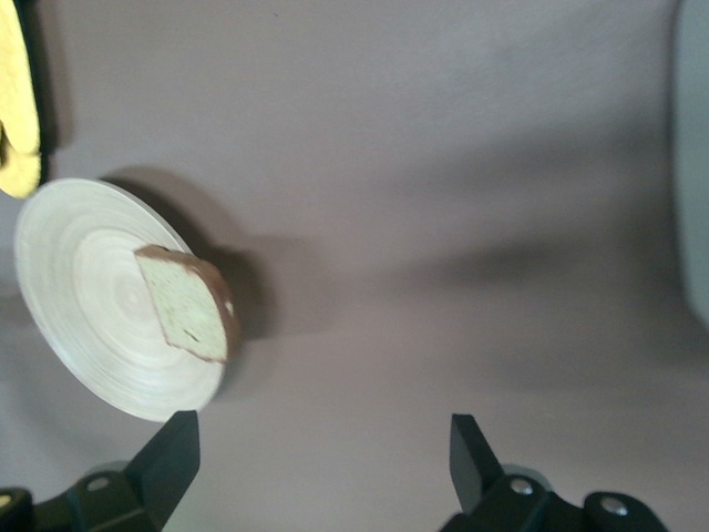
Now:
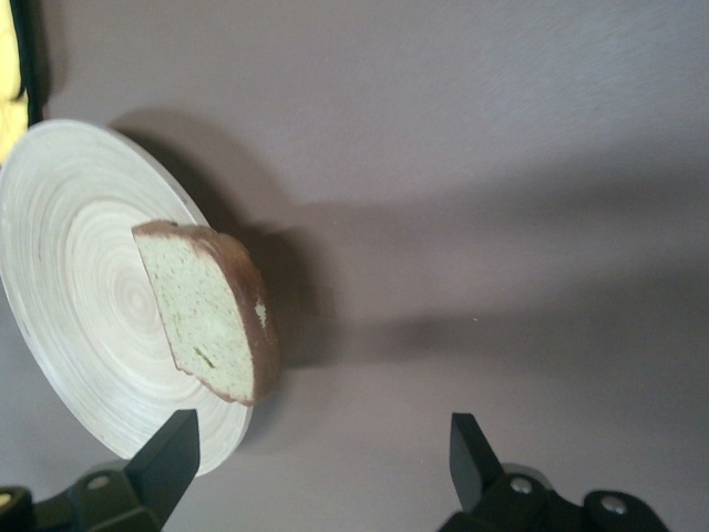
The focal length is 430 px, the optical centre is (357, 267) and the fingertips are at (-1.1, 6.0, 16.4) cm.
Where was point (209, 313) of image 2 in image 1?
[196, 308]
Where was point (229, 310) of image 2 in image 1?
[210, 307]
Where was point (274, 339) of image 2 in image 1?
[238, 323]
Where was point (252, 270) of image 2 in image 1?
[222, 283]
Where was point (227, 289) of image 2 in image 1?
[209, 295]
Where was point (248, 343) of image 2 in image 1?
[223, 325]
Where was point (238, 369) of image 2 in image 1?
[216, 341]
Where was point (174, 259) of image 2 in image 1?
[170, 275]
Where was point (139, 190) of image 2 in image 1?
[136, 224]
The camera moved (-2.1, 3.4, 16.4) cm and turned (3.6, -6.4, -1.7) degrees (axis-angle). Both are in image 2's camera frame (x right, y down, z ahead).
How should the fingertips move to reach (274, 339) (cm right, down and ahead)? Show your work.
Match in image 1: (238, 323)
Lens distortion: small, but there's too little parallax to triangulate reliably
Estimated depth ≈ 25.0 cm
Right of the camera = (x − centre x) × depth / focal length = (274 − 357) × 25.0 / 430 = -4.8 cm
Down from the camera = (y − centre y) × depth / focal length = (339 − 267) × 25.0 / 430 = 4.2 cm
Offset = (right, down, depth) − fingertips = (-4.8, 4.2, 25.0) − (-1.1, 6.0, 16.4) = (-3.7, -1.8, 8.6) cm
Between the fingers? no
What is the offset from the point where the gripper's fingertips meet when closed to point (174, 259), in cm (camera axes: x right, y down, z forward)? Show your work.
Match in image 1: (170, 275)
Lens distortion: small
With the camera's turn undone = (170, 275) rotated by (-3.6, 6.4, 1.7) degrees = (224, 297)
Shift in x = 224 − 174 = 50 px
Pixels from centre = 224 − 357 = -133 px
Depth = (focal length × move right − pixels from centre × move ahead) / shift = (430 × (-2.1) − (-133) × 16.4) / 50 = (-903 − (-2181.2)) / 50 = 1278.2 / 50 = 25.6 cm
Right of the camera = (x − centre x) × depth / focal length = (174 − 357) × 25.6 / 430 = -10.9 cm
Down from the camera = (y − centre y) × depth / focal length = (259 − 267) × 25.6 / 430 = -0.5 cm
Offset = (right, down, depth) − fingertips = (-10.9, -0.5, 25.6) − (-1.1, 6.0, 16.4) = (-9.8, -6.5, 9.2) cm
Between the fingers? no
